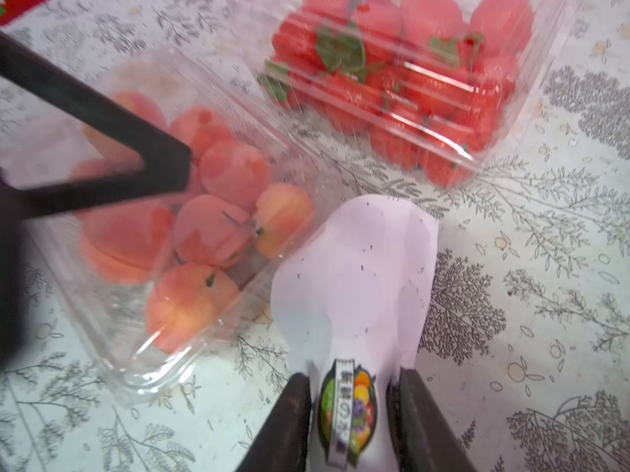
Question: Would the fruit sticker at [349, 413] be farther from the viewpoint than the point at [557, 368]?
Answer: nope

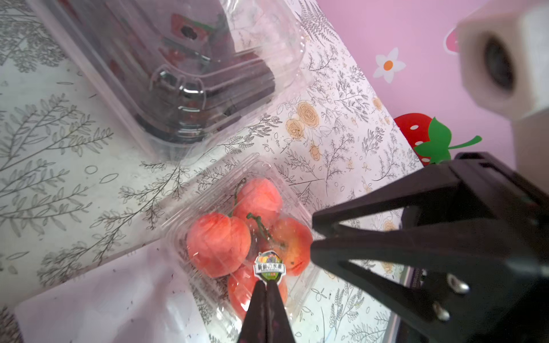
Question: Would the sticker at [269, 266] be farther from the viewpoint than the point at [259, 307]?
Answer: yep

